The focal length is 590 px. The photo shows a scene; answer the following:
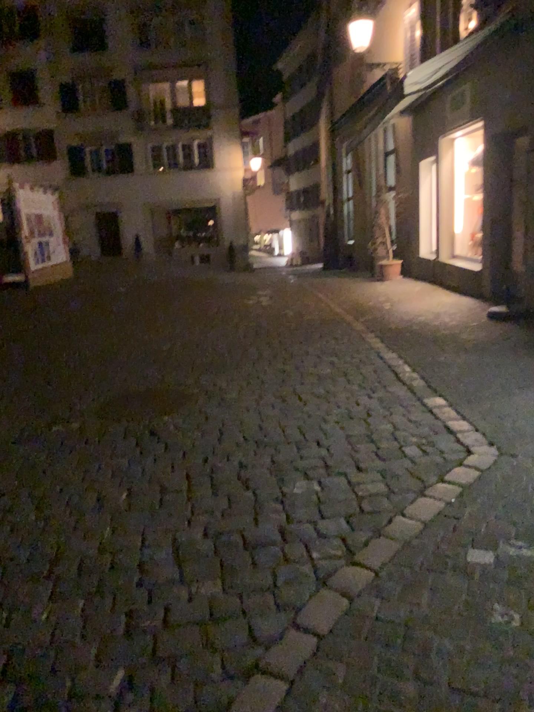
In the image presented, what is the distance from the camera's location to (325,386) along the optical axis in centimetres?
466

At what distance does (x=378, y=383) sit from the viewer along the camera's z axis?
4.62 metres

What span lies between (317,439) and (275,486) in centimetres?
65

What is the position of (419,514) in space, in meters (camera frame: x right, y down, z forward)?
(0.70, 0.76, 2.68)

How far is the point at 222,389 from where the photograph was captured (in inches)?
186

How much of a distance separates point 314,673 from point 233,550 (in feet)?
2.51

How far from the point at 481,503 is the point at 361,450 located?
33.0 inches

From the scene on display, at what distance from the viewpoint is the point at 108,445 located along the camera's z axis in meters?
3.75

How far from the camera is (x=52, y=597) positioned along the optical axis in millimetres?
2297

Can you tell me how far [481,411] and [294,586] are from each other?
2.11m

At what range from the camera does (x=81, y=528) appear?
110 inches

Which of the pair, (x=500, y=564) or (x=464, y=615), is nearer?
(x=464, y=615)

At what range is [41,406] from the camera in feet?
15.1

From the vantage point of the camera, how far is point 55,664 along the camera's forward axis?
1957mm

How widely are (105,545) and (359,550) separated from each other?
1.12 metres

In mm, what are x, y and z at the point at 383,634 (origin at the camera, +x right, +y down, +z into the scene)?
(392, 949, 1952)

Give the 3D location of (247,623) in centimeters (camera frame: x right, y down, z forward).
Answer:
(-6, 97, 208)

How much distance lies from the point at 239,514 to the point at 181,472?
61 centimetres

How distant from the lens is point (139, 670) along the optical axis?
1.91 meters
